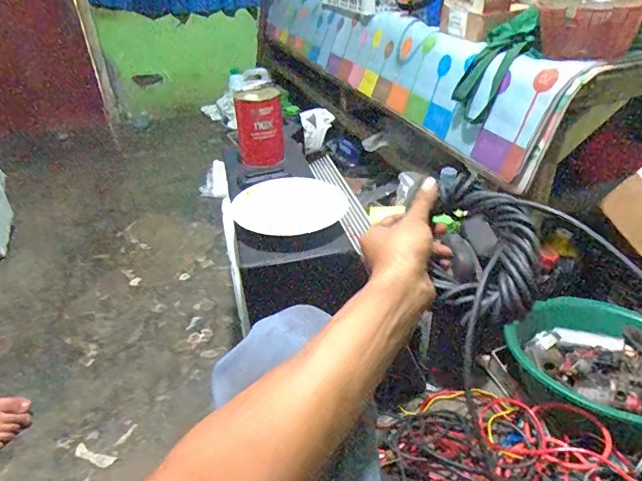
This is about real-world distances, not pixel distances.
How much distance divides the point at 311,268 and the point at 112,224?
2.968ft

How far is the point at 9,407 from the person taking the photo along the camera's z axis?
2.861 feet

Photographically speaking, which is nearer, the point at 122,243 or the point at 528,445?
the point at 528,445

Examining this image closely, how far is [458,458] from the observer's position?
787 millimetres

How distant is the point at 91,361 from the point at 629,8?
1.26 meters

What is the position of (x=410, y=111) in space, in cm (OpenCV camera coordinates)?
(23.2, -33.5, 117.9)

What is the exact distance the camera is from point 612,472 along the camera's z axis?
2.275 feet

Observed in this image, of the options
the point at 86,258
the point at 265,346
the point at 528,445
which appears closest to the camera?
the point at 265,346

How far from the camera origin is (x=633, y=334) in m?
0.86

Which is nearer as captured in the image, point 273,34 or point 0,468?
point 0,468

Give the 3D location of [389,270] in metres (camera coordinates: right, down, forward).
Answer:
(0.059, 0.026, 0.389)

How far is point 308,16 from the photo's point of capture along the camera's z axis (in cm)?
182.5

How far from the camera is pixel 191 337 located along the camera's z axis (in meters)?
1.08

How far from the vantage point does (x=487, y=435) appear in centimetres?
81.2

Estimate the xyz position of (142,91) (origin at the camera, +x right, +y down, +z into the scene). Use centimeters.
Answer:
(-82.1, -68.8, 209.1)

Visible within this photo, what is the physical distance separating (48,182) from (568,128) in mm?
1423

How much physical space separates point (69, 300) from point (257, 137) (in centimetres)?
72.2

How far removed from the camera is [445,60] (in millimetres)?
1076

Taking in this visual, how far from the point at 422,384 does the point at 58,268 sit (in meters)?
1.03

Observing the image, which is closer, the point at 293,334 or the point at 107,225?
the point at 293,334

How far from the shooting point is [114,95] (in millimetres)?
2065

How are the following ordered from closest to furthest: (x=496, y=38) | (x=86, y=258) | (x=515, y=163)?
(x=515, y=163), (x=496, y=38), (x=86, y=258)

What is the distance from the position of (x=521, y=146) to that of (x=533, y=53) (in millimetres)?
177
